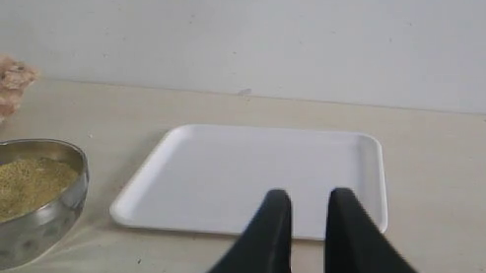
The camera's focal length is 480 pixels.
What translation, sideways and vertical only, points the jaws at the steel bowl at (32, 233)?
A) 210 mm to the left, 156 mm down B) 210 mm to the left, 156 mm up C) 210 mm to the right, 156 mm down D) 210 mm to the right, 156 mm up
A
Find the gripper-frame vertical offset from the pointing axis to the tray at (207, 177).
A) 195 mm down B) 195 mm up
A
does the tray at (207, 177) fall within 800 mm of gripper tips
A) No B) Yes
B
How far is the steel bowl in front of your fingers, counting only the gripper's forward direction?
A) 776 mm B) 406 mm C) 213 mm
C
